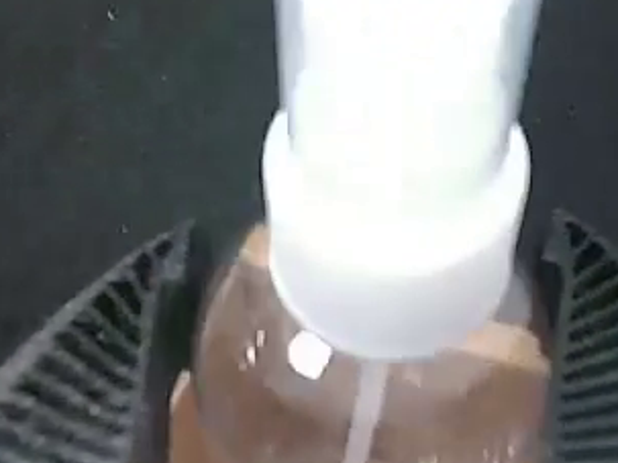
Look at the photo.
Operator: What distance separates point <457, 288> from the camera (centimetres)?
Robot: 9.9 cm
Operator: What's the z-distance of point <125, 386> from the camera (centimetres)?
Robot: 9.8 cm
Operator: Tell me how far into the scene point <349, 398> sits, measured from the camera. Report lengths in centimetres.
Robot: 10.9 cm
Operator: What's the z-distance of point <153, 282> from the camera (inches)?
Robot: 4.4 in
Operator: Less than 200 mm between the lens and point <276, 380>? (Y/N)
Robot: Y
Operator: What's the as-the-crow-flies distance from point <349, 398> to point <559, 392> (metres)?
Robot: 0.024 m
